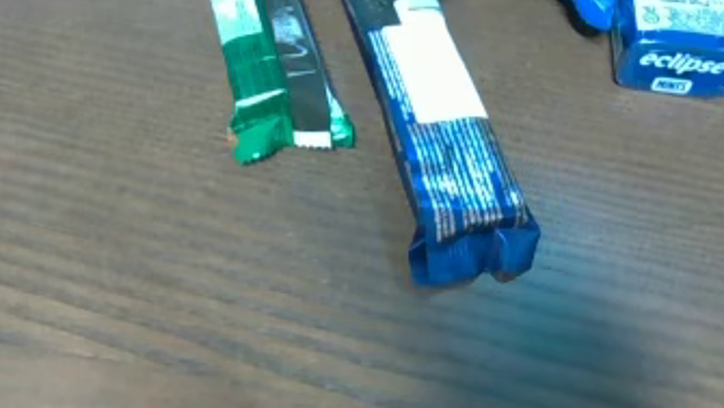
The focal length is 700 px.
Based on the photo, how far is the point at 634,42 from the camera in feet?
0.780

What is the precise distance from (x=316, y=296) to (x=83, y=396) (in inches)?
2.66

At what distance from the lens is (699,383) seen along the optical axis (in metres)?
0.190

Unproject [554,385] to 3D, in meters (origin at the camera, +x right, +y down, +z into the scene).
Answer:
(0.053, 0.050, 0.188)

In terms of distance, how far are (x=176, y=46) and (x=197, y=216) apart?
72mm

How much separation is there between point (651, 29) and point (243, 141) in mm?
138

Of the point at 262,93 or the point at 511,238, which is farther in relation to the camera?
the point at 262,93

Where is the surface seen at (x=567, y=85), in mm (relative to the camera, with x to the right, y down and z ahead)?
(72, -41, 251)

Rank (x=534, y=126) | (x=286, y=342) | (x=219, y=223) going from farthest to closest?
(x=534, y=126) → (x=219, y=223) → (x=286, y=342)

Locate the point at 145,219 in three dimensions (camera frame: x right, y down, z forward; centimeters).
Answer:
(-6.5, 0.5, 21.2)

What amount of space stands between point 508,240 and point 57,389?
12.9cm

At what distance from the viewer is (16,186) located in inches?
8.50

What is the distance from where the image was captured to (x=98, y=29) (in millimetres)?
255

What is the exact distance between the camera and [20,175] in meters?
0.218

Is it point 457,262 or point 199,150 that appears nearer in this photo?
point 457,262

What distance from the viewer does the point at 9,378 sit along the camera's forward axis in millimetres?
182

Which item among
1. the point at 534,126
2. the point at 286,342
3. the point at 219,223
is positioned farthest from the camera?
the point at 534,126

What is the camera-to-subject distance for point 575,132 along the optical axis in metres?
0.239

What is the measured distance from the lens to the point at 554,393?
0.186 meters

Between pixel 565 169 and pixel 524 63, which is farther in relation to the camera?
pixel 524 63

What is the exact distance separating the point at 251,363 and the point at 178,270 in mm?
36

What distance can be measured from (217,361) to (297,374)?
22 mm

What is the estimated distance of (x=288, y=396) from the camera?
0.183 metres
